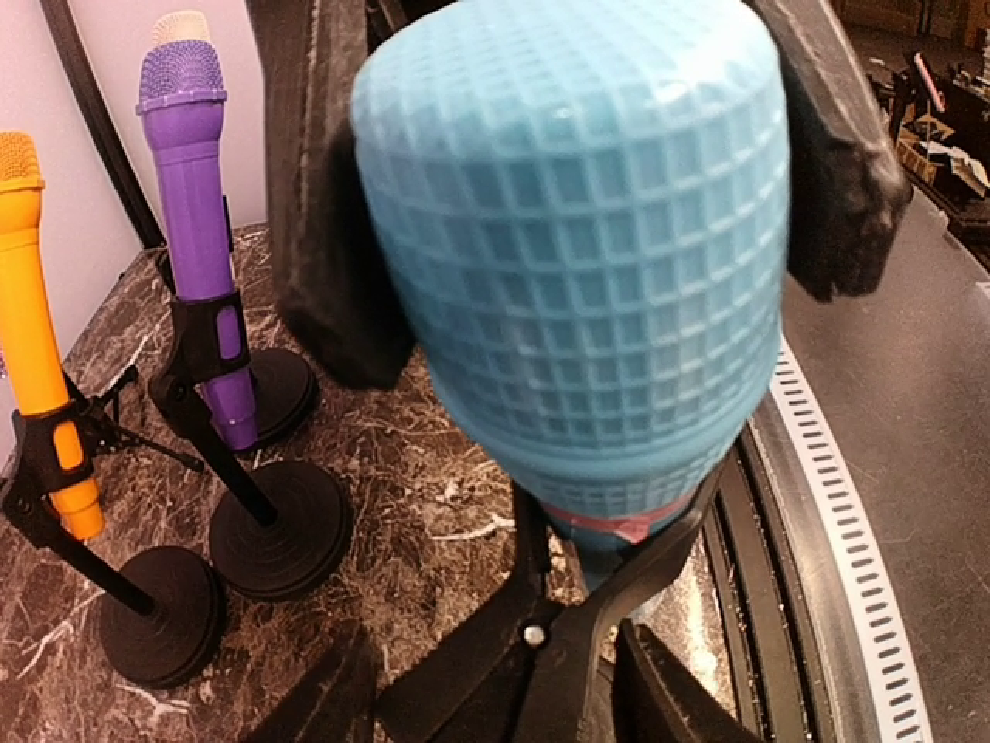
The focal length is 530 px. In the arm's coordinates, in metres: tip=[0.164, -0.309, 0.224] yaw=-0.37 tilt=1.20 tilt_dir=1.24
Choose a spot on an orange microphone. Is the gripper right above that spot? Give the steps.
Orange microphone: pixel (28, 344)
Where the gripper would land: (494, 655)
Gap right in the picture ≈ -0.243 m
Gap up in the picture ≈ 0.131 m
Picture right, in the arm's axes = (cos(yaw), sin(yaw)) = (cos(-0.37), sin(-0.37)) = (0.932, -0.362)
Picture up, in the arm's axes = (-sin(yaw), cos(yaw)) = (0.362, 0.932)
Move = gap right × picture right + gap up × picture up = -0.243 × (0.932, -0.362) + 0.131 × (0.362, 0.932) = (-0.179, 0.210) m
New position = tip + move = (0.164, -0.309) + (-0.179, 0.210) = (-0.015, -0.099) m
Distance to move = √((-0.179)² + 0.210²) = 0.276 m
Lined up (within 0.02 m)? 0.276 ≥ 0.02, so no
